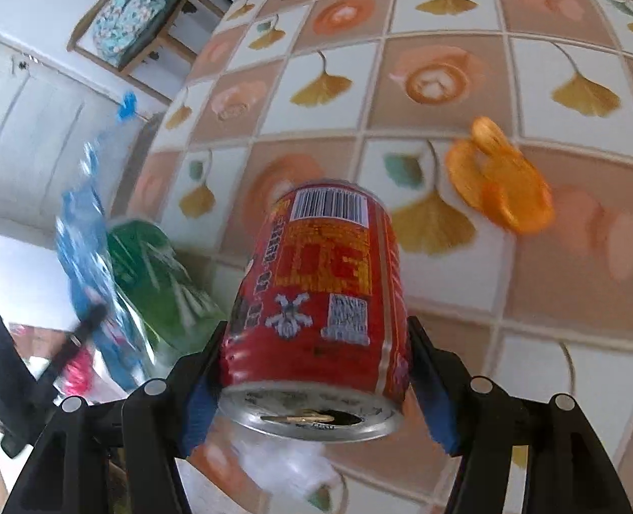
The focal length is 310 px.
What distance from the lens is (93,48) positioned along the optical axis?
0.863 meters

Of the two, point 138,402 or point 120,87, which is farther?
point 120,87

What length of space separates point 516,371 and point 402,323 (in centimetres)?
7.9

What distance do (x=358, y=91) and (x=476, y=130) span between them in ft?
0.319

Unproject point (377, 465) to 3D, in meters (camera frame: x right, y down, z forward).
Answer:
(0.032, 0.111, 0.135)

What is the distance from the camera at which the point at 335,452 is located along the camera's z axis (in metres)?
0.148

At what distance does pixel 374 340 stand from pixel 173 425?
0.190ft

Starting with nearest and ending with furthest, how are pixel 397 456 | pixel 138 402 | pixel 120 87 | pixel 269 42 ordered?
pixel 138 402
pixel 397 456
pixel 269 42
pixel 120 87

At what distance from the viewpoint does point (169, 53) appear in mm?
1026

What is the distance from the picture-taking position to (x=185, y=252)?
248 millimetres

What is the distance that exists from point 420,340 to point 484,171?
9.0 centimetres

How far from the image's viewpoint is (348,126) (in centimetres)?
19.6

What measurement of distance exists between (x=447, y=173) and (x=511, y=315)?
0.255 feet

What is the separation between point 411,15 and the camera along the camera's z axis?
0.625 ft

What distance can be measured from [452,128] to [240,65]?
0.799 feet

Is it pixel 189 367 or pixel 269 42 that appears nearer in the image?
pixel 189 367

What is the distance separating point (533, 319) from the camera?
4.65 inches

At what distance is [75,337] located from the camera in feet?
0.644

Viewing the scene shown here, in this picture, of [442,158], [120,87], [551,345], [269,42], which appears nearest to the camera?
[551,345]

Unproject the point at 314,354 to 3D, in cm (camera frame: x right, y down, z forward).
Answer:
(0.0, 2.5, 7.6)

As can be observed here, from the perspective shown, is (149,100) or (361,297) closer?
(361,297)

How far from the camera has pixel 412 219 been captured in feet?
0.528

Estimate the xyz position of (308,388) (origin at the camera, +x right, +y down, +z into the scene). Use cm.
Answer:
(-0.2, 3.3, 7.3)
